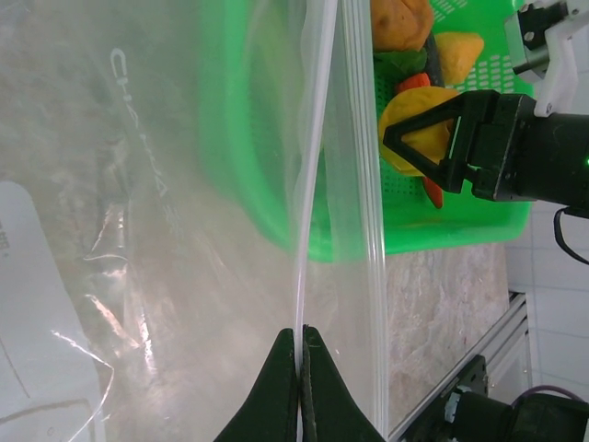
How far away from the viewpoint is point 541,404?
379mm

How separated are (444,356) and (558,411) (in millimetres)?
121

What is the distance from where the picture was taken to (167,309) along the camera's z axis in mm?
222

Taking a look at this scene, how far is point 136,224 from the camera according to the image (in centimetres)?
21.0

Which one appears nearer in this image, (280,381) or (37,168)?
(280,381)

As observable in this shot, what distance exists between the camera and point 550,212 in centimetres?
60.3

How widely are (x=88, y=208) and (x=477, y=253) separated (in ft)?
1.66

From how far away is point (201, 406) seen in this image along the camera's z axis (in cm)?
23.6

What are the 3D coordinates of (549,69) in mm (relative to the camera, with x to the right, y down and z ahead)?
(159, -95, 221)

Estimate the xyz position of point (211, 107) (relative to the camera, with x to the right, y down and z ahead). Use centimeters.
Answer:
(-5.5, -7.8, 24.2)

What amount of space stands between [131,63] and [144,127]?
3.7cm

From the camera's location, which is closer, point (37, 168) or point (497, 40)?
point (37, 168)

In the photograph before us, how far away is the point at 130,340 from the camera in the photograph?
8.15 inches

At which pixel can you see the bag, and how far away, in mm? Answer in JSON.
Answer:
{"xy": [138, 230], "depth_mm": 211}

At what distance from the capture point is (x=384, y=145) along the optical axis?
0.953ft

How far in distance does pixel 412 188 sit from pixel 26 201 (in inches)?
13.42

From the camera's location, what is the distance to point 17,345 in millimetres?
173
